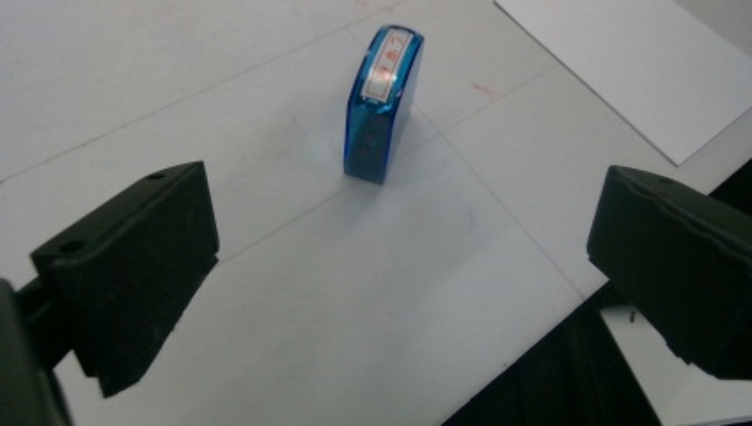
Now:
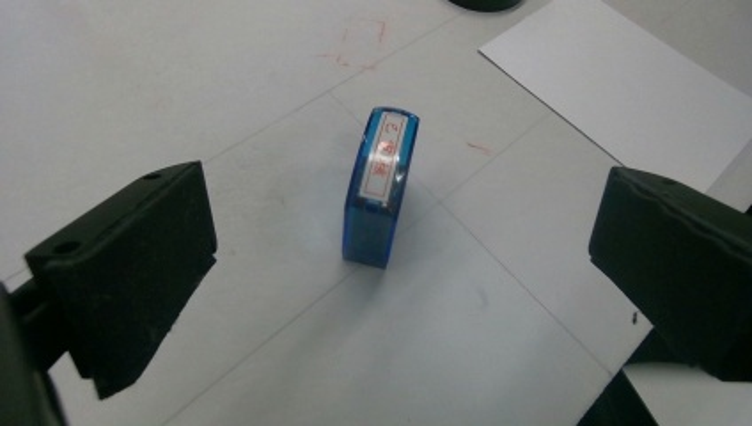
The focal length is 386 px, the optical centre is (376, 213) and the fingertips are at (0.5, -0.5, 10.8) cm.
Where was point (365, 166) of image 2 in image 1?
[369, 71]
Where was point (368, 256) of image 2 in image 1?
[366, 169]
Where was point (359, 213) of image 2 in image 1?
[359, 114]
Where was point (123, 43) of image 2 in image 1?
out of view
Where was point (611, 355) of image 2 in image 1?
[584, 282]
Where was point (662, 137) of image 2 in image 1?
[666, 95]
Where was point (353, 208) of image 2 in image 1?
[355, 107]
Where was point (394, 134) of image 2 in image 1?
[398, 45]
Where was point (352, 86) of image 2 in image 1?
[369, 24]
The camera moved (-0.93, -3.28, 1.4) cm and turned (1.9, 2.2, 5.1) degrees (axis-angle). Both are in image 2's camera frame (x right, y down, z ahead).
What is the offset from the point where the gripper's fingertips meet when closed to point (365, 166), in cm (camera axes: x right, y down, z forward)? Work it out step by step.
In image 1: (369, 71)
Lens distortion: small
Without the rotation = (369, 71) rotated by (-1.9, -2.2, -5.1) degrees = (342, 87)
Parallax in y = 87 − 166 = -79 px
Pixels from centre = 87 − 213 = -126 px
Depth = (focal length × move down − pixels from centre × move ahead) ÷ parallax = (386 × (-3.28) − (-126) × 1.4) ÷ (-79) = (-1266.08 − (-176.4)) ÷ (-79) = -1089.68 ÷ (-79) = 13.8 cm
Right of the camera = (x − centre x) × depth ÷ focal length = (365 − 376) × 13.8 ÷ 386 = -0.4 cm
Down from the camera = (y − centre y) × depth ÷ focal length = (166 − 213) × 13.8 ÷ 386 = -1.7 cm
Offset = (right, down, depth) − fingertips = (-0.4, -1.7, 13.8) − (0.5, -0.5, 10.8) = (-0.9, -1.2, 3.0) cm
Between the fingers? no
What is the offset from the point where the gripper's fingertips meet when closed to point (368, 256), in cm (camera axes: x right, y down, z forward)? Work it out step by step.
In image 1: (366, 169)
Lens distortion: small
Without the rotation = (366, 169) rotated by (-1.9, -2.2, -5.1) degrees = (348, 184)
Parallax in y = 184 − 256 = -72 px
Pixels from centre = 184 − 213 = -29 px
Depth = (focal length × move down − pixels from centre × move ahead) ÷ parallax = (386 × (-3.28) − (-29) × 1.4) ÷ (-72) = (-1266.08 − (-40.6)) ÷ (-72) = -1225.48 ÷ (-72) = 17.0 cm
Right of the camera = (x − centre x) × depth ÷ focal length = (368 − 376) × 17.0 ÷ 386 = -0.4 cm
Down from the camera = (y − centre y) × depth ÷ focal length = (256 − 213) × 17.0 ÷ 386 = 1.9 cm
Offset = (right, down, depth) − fingertips = (-0.4, 1.9, 17.0) − (0.5, -0.5, 10.8) = (-0.9, 2.4, 6.2) cm
Between the fingers? no
